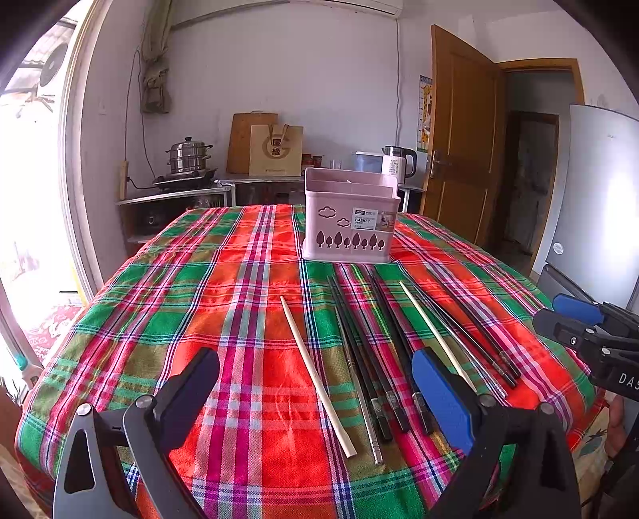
How far does the camera sit from the spot at x=437, y=154?
1.241m.
Please determine how far apart the spot at x=375, y=287 and the spot at x=381, y=363 are.
0.131m.
Between the spot at x=300, y=149 and the spot at x=376, y=455, what's the distance?
1.487m.
In this image, which is closer: the spot at x=375, y=287 or the spot at x=381, y=363?
The spot at x=381, y=363.
